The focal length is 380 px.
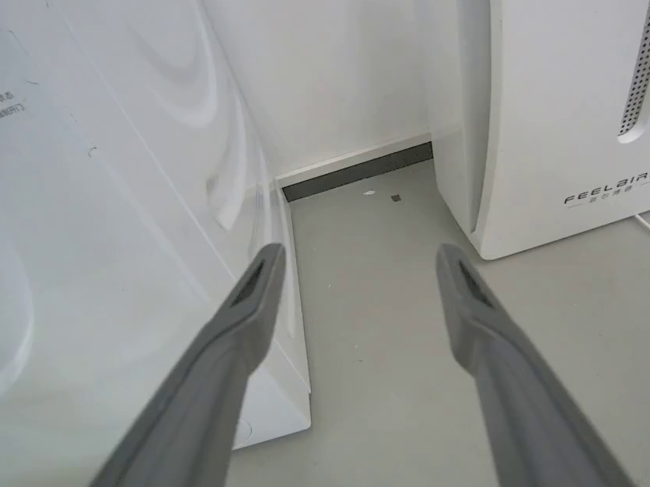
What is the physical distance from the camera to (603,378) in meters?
0.428

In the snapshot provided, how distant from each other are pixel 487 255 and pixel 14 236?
0.556m

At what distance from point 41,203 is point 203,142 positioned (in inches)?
7.50

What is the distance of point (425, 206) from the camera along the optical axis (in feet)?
2.404

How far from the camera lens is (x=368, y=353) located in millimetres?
550

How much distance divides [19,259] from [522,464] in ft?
0.963

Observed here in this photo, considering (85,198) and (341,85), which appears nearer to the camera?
(85,198)

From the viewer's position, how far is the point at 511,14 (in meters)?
0.329

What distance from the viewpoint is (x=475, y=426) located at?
44.0 centimetres

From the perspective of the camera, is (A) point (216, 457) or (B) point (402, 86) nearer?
(A) point (216, 457)

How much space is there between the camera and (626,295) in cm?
48.8

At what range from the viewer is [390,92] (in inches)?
28.99

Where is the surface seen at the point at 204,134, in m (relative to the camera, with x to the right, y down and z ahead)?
(-0.126, -0.115, 0.408)

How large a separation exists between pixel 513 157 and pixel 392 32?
0.368 m

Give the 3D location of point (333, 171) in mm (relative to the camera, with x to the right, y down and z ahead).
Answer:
(19, -160, 837)

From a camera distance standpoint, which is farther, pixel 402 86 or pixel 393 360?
pixel 402 86

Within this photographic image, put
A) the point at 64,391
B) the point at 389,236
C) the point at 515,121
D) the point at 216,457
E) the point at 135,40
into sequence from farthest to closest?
the point at 389,236 → the point at 515,121 → the point at 64,391 → the point at 135,40 → the point at 216,457

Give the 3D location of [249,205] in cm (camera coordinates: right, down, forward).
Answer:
(-9.7, -5.0, 49.9)

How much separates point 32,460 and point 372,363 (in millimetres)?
404

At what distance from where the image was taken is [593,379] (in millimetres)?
432

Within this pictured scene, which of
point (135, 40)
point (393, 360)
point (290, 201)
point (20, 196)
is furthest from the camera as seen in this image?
point (290, 201)

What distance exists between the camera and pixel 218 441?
0.066 m
